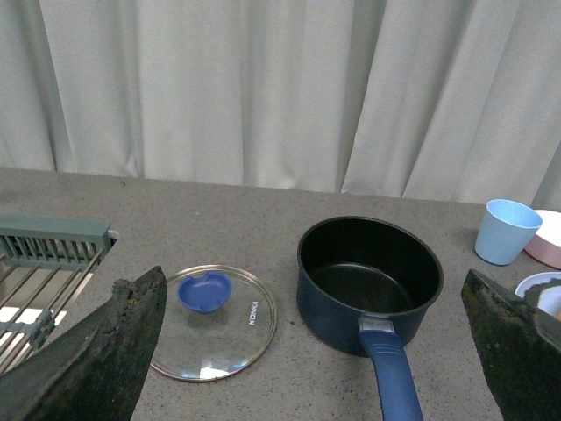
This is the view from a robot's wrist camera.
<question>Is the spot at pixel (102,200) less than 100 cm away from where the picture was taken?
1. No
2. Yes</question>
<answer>2</answer>
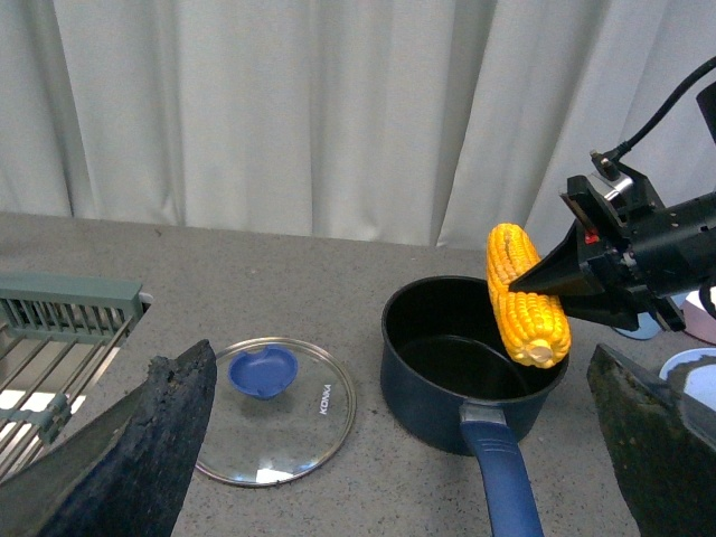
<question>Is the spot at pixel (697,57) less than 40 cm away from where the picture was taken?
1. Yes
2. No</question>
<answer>2</answer>
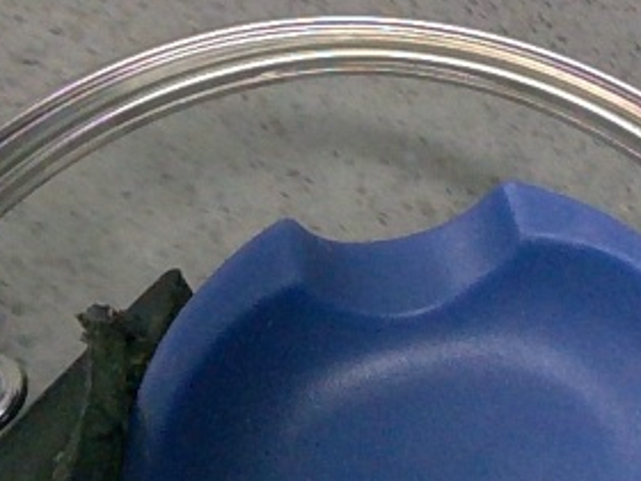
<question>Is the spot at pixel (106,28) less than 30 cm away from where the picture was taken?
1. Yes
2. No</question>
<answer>1</answer>
